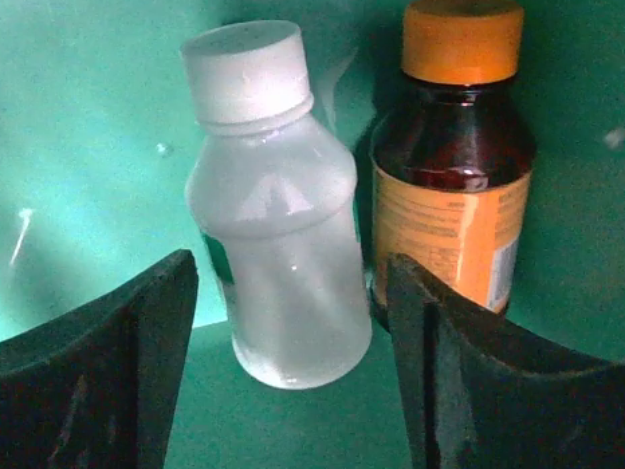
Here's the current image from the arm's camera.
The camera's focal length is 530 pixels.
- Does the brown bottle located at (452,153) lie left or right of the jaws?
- Right
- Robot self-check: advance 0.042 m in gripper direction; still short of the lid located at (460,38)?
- No
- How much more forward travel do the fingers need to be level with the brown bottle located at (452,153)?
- 0.009 m
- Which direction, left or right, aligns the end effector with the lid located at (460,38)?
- Right
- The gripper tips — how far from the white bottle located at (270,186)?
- 0.033 m
